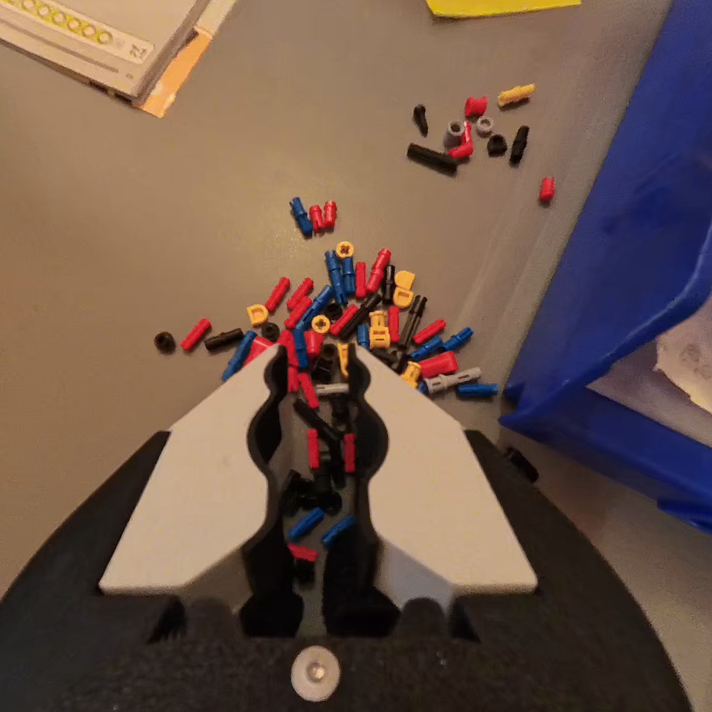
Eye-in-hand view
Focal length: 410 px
range to the spot at <211, 557>: 6.2 cm
depth to the spot at <442, 250>: 19.1 cm
the spot at <414, 454> distance from lens: 8.7 cm
the spot at <88, 110> z distance from camera: 18.8 cm
the spot at <156, 318> range from camera: 16.8 cm
the spot at <504, 202> observed depth: 20.0 cm
the spot at <132, 204> depth: 17.9 cm
Euclidean the spot at <442, 250>–the spot at <504, 202>: 3.8 cm
